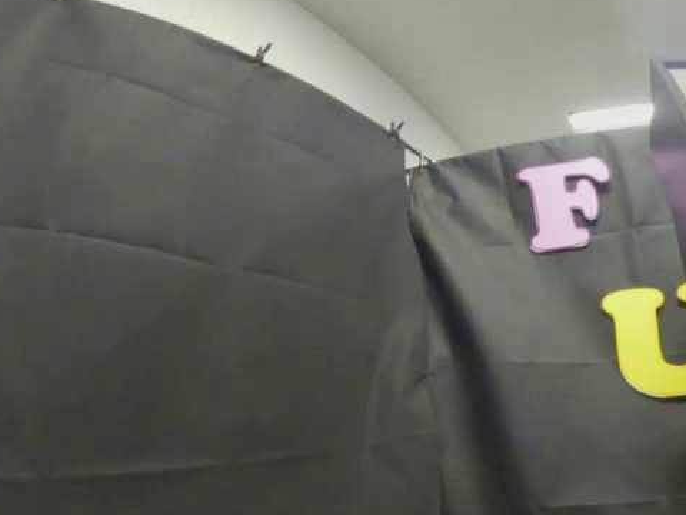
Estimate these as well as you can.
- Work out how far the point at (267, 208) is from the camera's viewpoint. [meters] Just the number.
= 0.937
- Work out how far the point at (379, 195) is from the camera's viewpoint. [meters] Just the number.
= 1.315
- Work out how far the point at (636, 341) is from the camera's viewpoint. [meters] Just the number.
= 0.922
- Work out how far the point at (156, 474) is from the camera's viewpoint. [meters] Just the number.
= 0.549
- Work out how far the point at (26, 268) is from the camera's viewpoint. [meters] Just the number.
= 0.516
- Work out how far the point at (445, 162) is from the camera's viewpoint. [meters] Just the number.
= 1.546
